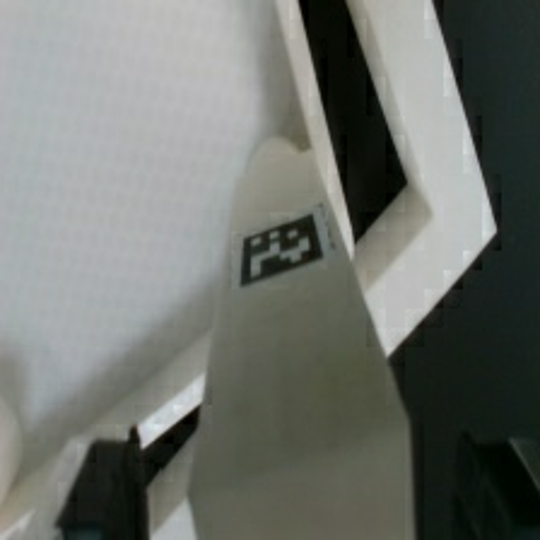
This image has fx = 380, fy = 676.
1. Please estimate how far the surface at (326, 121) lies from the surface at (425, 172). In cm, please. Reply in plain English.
In the real scene, the surface at (326, 121) and the surface at (425, 172) are separated by 4.5 cm, point to point.
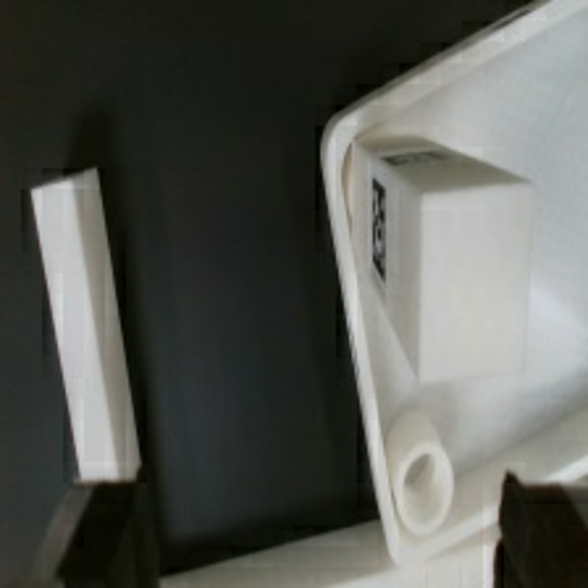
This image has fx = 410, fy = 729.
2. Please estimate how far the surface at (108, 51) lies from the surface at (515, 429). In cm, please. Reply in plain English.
In the real scene, the surface at (108, 51) and the surface at (515, 429) are separated by 27.1 cm, point to point.
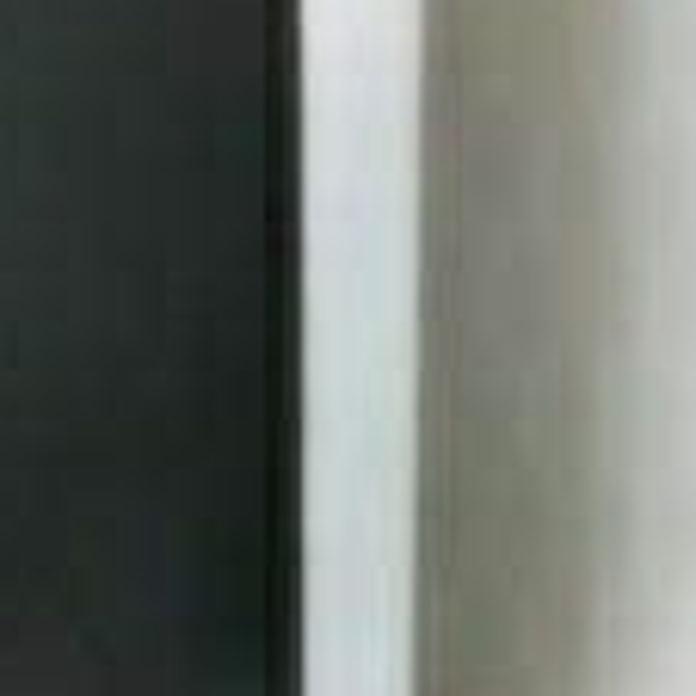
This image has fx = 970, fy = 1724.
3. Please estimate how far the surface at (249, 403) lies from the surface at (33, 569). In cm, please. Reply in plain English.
In the real scene, the surface at (249, 403) and the surface at (33, 569) are separated by 2.4 cm, point to point.
